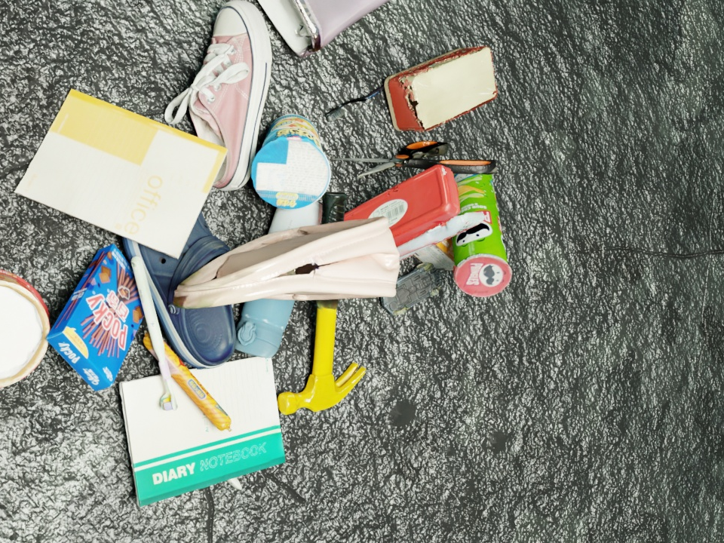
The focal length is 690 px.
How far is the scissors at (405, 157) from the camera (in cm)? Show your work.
Edge pixels: (334, 159), (496, 168)
Physical size across the view ~ 22.4 cm
Apparent size = sqrt((496 - 334)**2 + (168 - 159)**2) = 162 px
Depth = focal length * physical size / apparent size = 690 * 22.4 / 162 = 95.4 cm
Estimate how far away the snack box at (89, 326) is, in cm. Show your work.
Edge pixels: (128, 262), (69, 364)
Physical size across the view ~ 13.2 cm
Apparent size = sqrt((128 - 69)**2 + (364 - 262)**2) = 118 px
Depth = focal length * physical size / apparent size = 690 * 13.2 / 118 = 77.2 cm
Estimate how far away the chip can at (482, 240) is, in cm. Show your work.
Edge pixels: (480, 174), (482, 296)
Physical size across the view ~ 17.3 cm
Apparent size = sqrt((482 - 480)**2 + (296 - 174)**2) = 122 px
Depth = focal length * physical size / apparent size = 690 * 17.3 / 122 = 97.8 cm
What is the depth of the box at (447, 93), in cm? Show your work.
Edge pixels: (389, 111), (494, 69)
Physical size across the view ~ 16.8 cm
Apparent size = sqrt((494 - 389)**2 + (111 - 69)**2) = 113 px
Depth = focal length * physical size / apparent size = 690 * 16.8 / 113 = 102.6 cm
